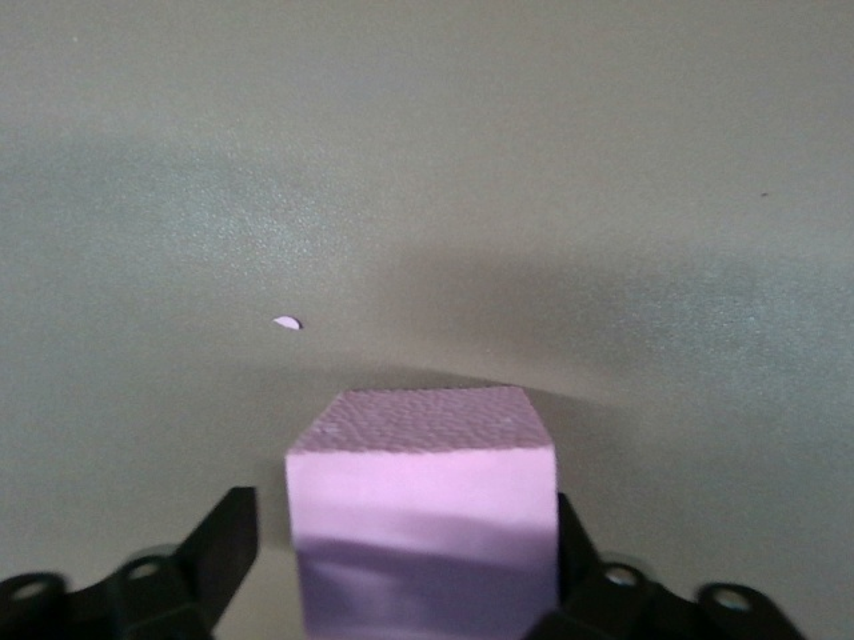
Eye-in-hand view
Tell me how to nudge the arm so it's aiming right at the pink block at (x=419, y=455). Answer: Correction is 0.3 inches to the right and 1.5 inches up.
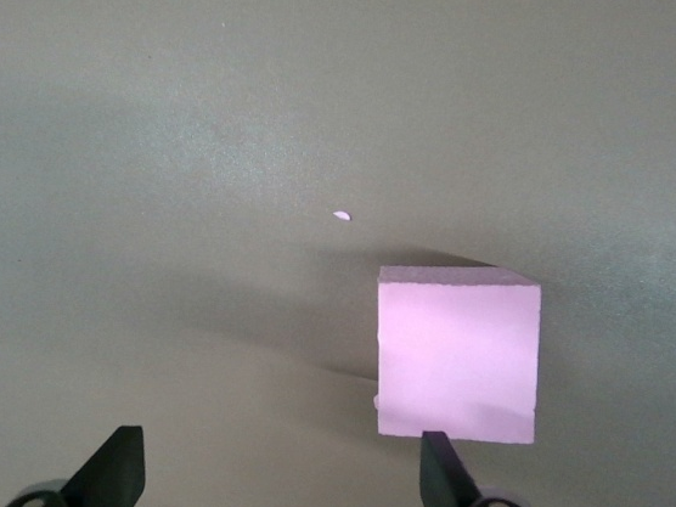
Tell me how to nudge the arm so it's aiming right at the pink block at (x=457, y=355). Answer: Correction is 2.6 inches to the right and 1.2 inches up.
